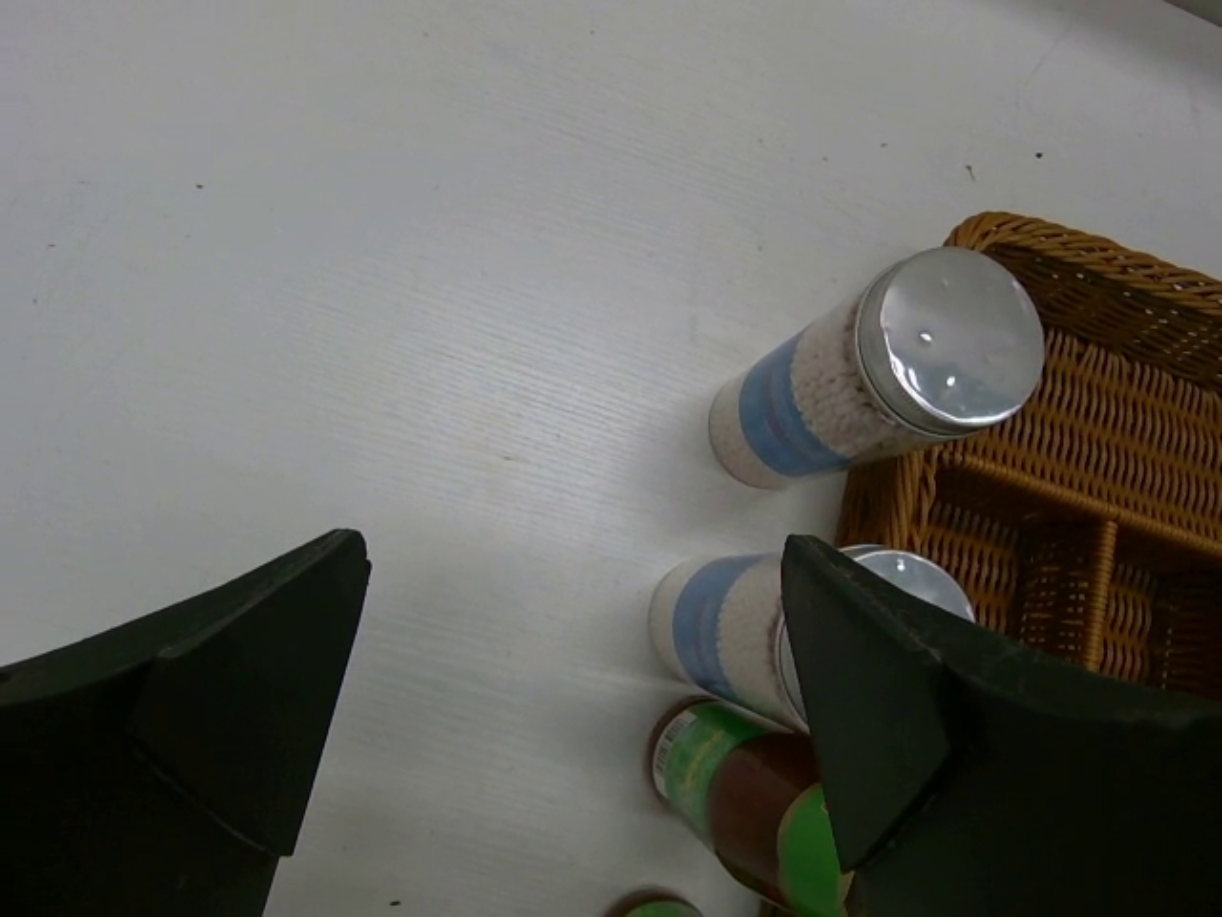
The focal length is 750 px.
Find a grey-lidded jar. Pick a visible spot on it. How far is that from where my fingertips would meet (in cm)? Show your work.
Where the fingertips would meet: at (569, 550), depth ≈ 14.9 cm
Grey-lidded jar: at (927, 362), depth ≈ 22.0 cm
Ahead = object depth - fingertip depth = 22.0 - 14.9 = 7.1 cm
Right of the fingertips ≈ 10.3 cm
Down from the fingertips ≈ -4.7 cm
Straight-line distance = √(ahead² + right² + down²) = √(7.1² + 10.3² + (-4.7)²) = 13.4 cm
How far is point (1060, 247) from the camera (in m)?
0.347
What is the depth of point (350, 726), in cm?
31.1
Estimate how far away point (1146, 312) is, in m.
0.378
